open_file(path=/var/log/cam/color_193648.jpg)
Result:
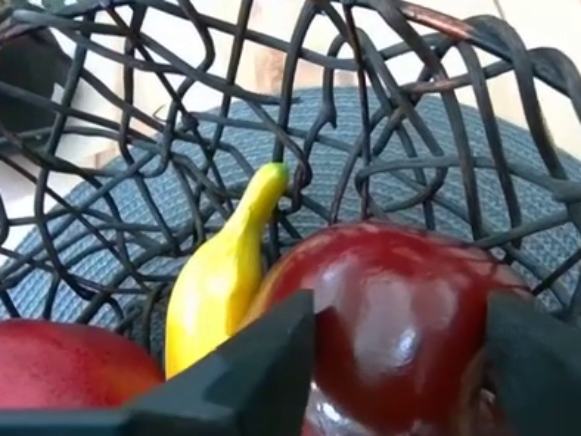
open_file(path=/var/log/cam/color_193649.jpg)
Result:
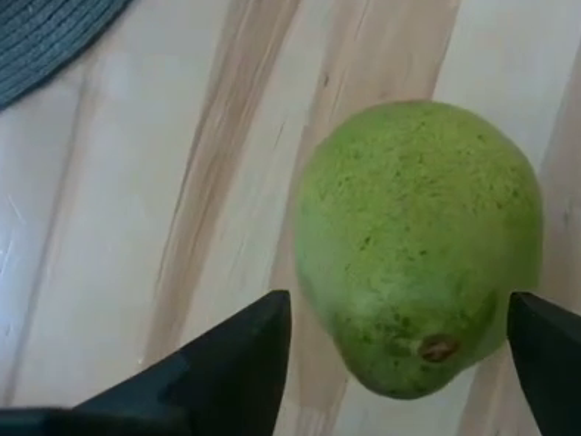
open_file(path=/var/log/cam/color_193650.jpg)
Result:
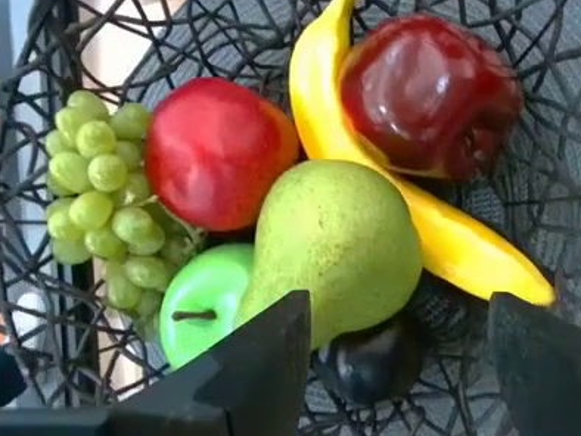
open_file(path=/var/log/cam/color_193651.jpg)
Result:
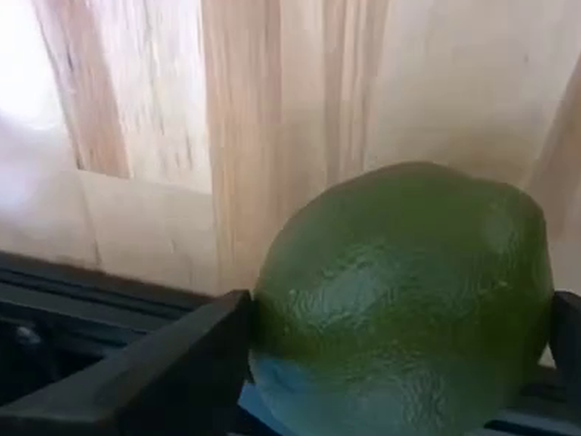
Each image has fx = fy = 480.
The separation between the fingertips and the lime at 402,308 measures 0.024 metres.
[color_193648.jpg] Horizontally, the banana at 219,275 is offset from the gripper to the left.
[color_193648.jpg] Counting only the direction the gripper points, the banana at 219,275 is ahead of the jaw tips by 0.021 metres.
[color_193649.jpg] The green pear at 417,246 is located 0.020 metres from the end effector's fingertips.
